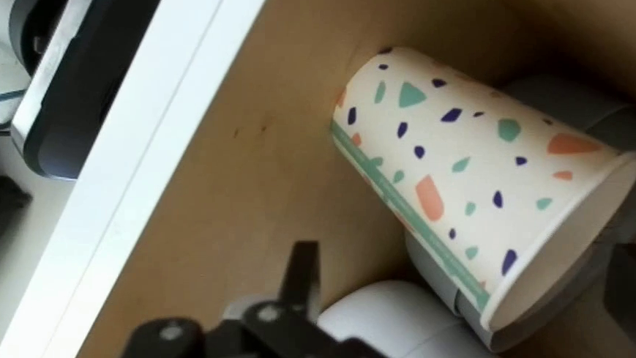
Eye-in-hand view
### Measure the straight-line distance from the cabinet shelf at (205,181) to the grey vessel at (622,130). Reply in plain English.
I get 21.6 cm.

### Any idea how far pixel (606,53) is from the patterned cup at (446,159)? Reply in plain English.
That's roughly 10.0 cm.

### Looking at this photo, what's the depth of the grey vessel at (622,130)? Reply in plain English.
Depth: 27.6 cm.

